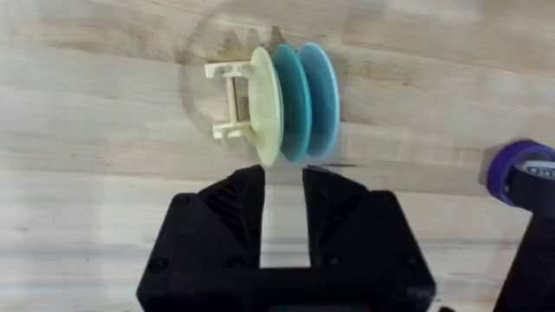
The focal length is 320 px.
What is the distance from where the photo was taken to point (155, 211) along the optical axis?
39.3 centimetres

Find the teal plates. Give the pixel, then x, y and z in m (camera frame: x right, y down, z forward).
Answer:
[303, 95], at (0.018, -0.046, 0.263)

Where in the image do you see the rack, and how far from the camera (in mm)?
[231, 100], 359 mm

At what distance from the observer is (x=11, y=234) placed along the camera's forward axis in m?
0.371

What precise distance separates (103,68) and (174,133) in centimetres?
9.8

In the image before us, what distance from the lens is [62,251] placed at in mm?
388

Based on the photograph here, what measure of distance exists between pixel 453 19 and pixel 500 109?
0.149 metres

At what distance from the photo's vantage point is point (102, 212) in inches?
15.05

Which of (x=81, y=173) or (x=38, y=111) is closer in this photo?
(x=38, y=111)

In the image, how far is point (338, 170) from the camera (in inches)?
16.53

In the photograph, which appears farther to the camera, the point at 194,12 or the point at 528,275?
the point at 528,275

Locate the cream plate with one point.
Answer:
(264, 103)

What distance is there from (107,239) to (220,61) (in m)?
0.260

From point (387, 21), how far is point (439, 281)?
0.416m

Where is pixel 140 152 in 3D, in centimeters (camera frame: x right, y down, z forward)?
(-16.2, 0.1, 36.7)

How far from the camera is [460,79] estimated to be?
0.409m

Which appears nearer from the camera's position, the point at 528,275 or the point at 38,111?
the point at 38,111

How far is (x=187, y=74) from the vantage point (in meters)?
0.349

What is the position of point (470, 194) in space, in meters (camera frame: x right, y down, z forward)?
(0.282, 0.064, 0.473)

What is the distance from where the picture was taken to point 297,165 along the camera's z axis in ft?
1.337
